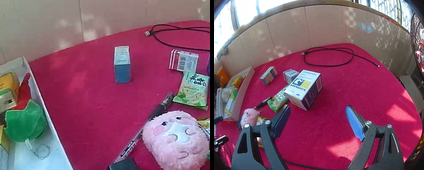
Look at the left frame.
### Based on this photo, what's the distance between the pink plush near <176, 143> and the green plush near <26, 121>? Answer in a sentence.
A string stretched from the pink plush near <176, 143> to the green plush near <26, 121> would measure 16.7cm.

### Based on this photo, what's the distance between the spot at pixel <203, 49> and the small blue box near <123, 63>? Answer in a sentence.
A string stretched from the spot at pixel <203, 49> to the small blue box near <123, 63> would measure 23.8cm.

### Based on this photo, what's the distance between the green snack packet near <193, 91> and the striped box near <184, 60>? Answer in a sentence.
A string stretched from the green snack packet near <193, 91> to the striped box near <184, 60> would measure 6.9cm.

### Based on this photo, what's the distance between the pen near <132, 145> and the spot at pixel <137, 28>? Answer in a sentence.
A string stretched from the pen near <132, 145> to the spot at pixel <137, 28> would measure 41.1cm.

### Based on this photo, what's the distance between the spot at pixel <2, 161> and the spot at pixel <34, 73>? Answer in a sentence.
A string stretched from the spot at pixel <2, 161> to the spot at pixel <34, 73> would measure 22.0cm.

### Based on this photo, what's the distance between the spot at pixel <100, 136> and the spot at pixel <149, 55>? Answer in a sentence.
A string stretched from the spot at pixel <100, 136> to the spot at pixel <149, 55> would measure 22.6cm.

